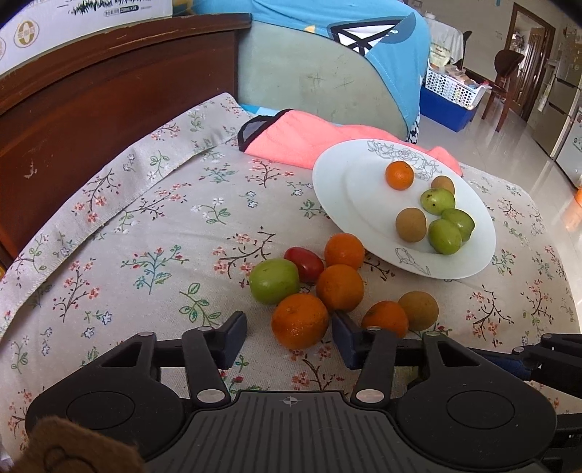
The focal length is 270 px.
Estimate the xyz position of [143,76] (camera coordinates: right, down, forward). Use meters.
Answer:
(-0.170, -0.201, 0.229)

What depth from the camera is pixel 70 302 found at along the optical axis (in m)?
0.163

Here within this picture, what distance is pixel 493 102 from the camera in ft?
5.847

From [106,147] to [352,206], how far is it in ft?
0.876

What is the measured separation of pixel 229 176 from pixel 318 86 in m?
0.253

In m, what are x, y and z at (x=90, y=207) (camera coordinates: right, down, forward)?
(-0.191, -0.042, 0.204)

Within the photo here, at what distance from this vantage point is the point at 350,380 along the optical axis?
150 mm

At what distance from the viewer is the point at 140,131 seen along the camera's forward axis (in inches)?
10.50

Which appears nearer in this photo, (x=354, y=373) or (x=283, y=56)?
(x=354, y=373)

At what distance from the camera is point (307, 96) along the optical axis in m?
0.413

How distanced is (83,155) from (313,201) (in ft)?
0.804

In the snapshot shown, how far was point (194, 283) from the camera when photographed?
185 mm

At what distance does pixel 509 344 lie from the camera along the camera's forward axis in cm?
16.4

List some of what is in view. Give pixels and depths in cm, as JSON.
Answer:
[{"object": "pink cloth", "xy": [291, 138], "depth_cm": 29.8}, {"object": "white plate", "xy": [334, 181], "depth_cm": 25.6}, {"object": "green fruit", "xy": [273, 280], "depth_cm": 16.4}, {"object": "brown fruit", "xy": [417, 310], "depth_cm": 16.1}, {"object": "dark wooden headboard", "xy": [108, 91], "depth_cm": 19.7}, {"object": "red tomato", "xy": [305, 263], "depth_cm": 18.6}]

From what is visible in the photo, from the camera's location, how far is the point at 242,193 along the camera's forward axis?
25.5 centimetres

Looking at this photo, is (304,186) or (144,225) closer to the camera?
(144,225)

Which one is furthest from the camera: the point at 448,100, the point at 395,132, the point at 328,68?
the point at 448,100

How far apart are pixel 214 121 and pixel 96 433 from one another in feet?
1.280
